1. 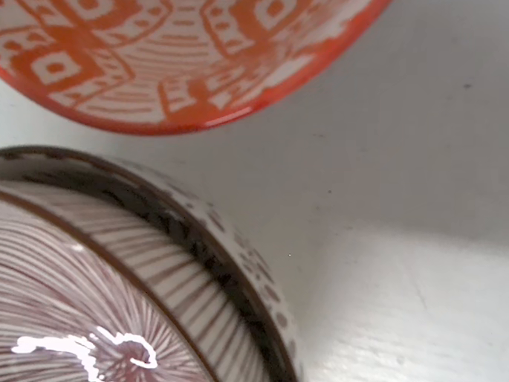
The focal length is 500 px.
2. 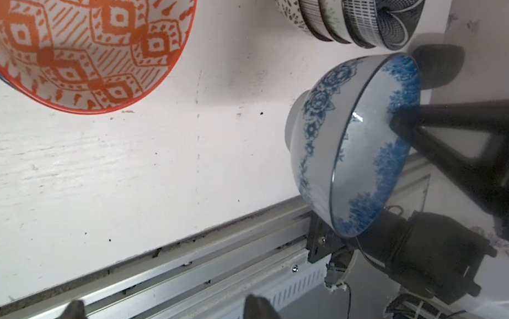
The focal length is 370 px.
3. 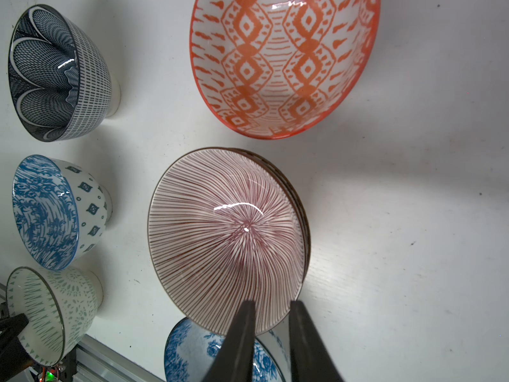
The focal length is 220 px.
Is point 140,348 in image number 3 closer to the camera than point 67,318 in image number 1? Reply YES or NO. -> NO
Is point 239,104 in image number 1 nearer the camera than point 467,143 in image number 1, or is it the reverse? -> point 239,104 in image number 1
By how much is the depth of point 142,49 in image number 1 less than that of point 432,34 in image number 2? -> 528 mm
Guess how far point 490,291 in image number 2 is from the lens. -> 476 mm
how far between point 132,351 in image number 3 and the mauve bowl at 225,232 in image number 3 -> 247 mm
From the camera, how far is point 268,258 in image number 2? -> 470 mm
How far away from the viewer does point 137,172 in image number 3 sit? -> 255 mm
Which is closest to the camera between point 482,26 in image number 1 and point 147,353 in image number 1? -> point 482,26 in image number 1
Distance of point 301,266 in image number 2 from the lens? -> 528 mm
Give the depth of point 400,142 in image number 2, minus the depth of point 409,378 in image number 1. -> 167 mm
